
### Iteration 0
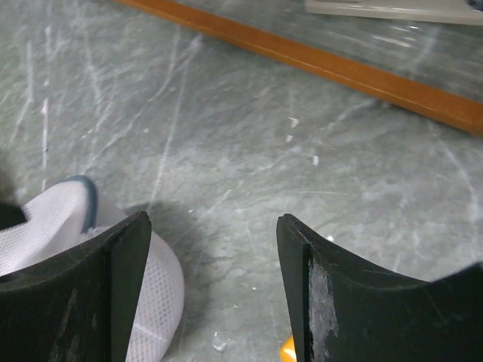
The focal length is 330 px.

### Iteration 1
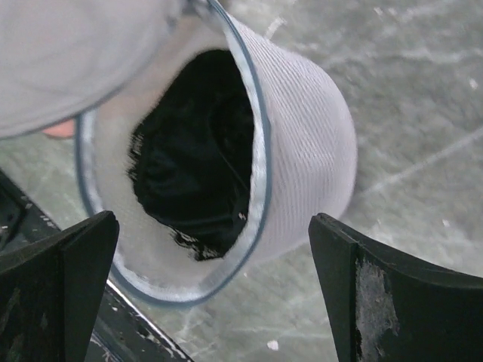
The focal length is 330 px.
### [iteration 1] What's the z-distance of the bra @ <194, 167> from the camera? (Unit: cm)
23.8

